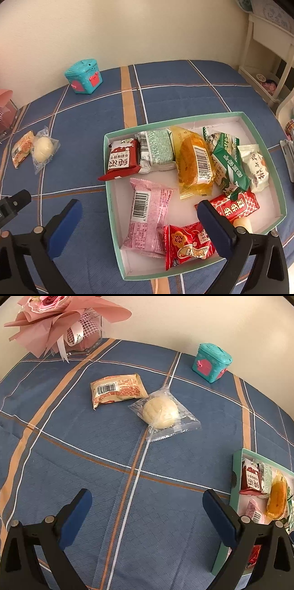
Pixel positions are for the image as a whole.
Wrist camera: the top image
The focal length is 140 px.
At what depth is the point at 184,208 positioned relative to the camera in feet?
0.602

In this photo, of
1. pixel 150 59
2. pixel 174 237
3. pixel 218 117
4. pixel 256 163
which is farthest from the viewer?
pixel 150 59

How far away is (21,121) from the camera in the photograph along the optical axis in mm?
338

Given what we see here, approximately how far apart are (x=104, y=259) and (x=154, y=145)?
0.635 feet

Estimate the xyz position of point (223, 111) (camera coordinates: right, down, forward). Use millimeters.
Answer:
(175, -83, 276)

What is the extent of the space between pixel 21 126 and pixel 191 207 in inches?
20.84

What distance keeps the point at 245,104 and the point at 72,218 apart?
42.0cm

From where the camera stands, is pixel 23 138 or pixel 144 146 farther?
pixel 23 138

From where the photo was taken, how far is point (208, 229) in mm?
79

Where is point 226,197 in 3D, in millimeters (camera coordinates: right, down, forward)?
(119, 72, 174)

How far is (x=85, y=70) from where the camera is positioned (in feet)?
0.940

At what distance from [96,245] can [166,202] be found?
0.126 m

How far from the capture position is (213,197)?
18.5 cm

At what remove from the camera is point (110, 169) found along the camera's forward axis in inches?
7.17

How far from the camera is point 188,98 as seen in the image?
0.983 feet

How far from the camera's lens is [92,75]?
0.318 meters

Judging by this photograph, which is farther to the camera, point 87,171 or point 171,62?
point 171,62
